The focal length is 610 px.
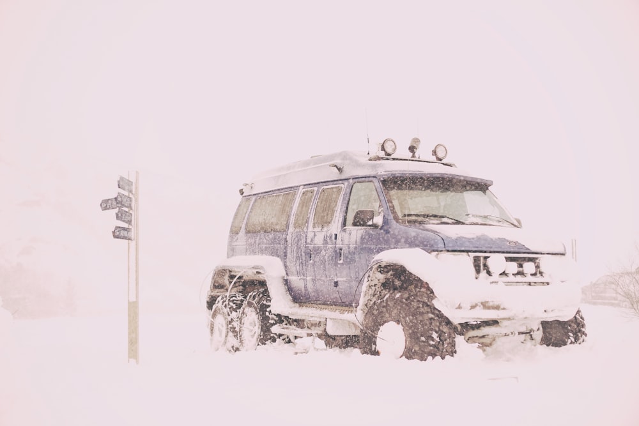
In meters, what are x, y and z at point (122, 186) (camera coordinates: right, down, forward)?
(-2.99, -0.41, 9.23)

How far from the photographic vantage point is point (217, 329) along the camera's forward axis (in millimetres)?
10156

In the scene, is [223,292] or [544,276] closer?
[544,276]

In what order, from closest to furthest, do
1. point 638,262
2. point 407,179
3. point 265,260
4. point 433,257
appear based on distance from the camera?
point 433,257 → point 407,179 → point 265,260 → point 638,262

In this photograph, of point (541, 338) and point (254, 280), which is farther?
point (254, 280)

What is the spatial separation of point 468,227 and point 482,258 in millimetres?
450

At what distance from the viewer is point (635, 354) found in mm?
6680

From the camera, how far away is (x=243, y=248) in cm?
998

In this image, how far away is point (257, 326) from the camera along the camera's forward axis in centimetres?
922

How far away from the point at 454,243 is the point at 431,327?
2.89 ft

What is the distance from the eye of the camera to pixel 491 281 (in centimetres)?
614

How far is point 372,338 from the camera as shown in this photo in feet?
21.6

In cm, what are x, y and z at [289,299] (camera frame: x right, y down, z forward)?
(-42, 121, 851)

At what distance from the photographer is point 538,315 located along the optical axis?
618 centimetres

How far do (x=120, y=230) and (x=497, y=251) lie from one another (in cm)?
561

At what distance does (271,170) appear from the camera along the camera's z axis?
32.5ft

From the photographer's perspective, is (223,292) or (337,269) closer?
(337,269)

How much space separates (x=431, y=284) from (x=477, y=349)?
32.3 inches

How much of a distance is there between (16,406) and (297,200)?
4.37m

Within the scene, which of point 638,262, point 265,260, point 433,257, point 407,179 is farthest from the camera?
point 638,262

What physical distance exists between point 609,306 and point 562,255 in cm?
1791

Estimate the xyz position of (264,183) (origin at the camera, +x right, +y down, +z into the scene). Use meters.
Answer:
(-0.91, -0.48, 10.02)

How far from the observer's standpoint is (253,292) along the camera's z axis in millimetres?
9523
